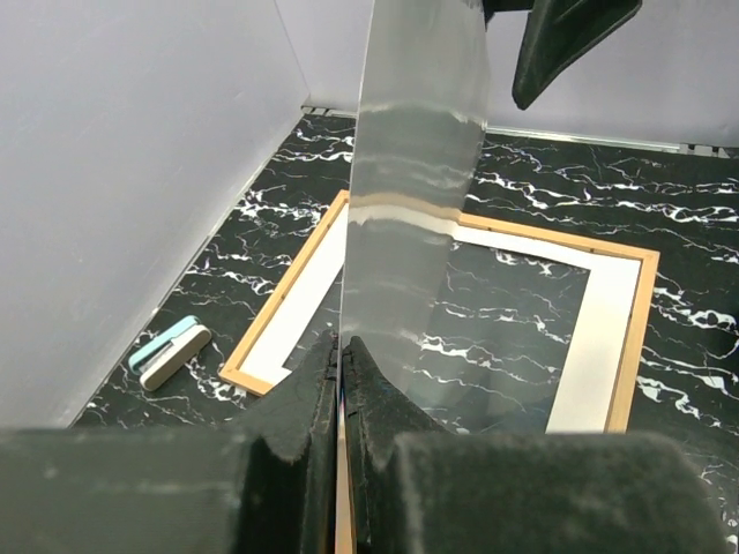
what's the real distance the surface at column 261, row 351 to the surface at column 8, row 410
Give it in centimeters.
30 cm
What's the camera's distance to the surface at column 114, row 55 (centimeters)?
60 cm
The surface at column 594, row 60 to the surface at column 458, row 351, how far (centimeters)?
47 cm
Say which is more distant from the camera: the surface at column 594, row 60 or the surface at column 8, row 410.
The surface at column 594, row 60
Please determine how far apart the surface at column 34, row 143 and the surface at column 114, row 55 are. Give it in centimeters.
15 cm
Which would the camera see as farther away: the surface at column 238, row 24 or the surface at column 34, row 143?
The surface at column 238, row 24
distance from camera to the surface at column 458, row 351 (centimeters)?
59 cm
